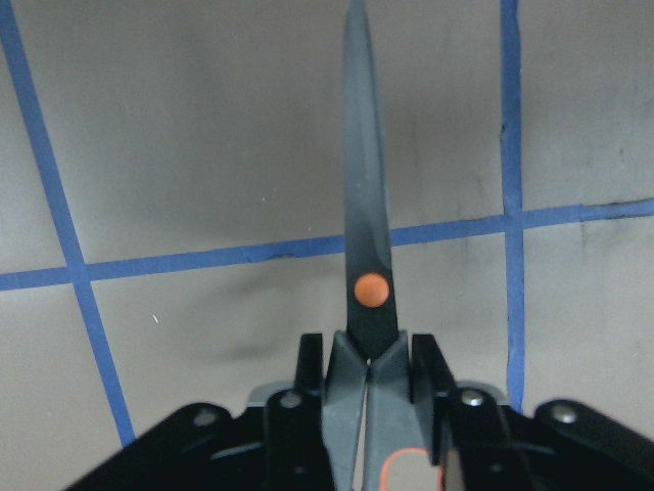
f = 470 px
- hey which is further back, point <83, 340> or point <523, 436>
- point <83, 340>
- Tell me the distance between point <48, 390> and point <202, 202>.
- roughly 151 millimetres
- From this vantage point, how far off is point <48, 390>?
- roughly 281 millimetres
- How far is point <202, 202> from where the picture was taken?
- roughly 254 millimetres
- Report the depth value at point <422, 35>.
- roughly 236 millimetres
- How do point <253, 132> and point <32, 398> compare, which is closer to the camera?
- point <253, 132>
